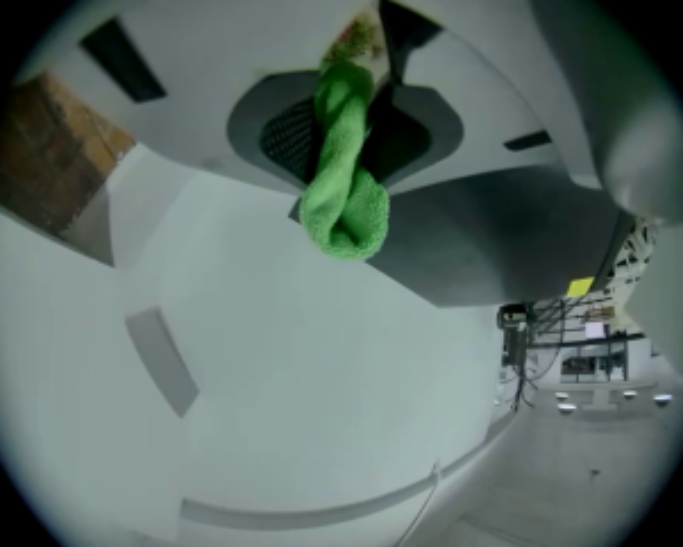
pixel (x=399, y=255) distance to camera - 27.6 cm
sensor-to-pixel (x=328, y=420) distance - 43.9 cm
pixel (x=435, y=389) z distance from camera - 67.8 cm
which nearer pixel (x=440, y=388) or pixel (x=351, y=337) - pixel (x=351, y=337)
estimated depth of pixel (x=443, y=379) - 72.1 cm
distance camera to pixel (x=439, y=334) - 75.7 cm
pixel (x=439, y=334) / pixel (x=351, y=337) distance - 52.2 cm
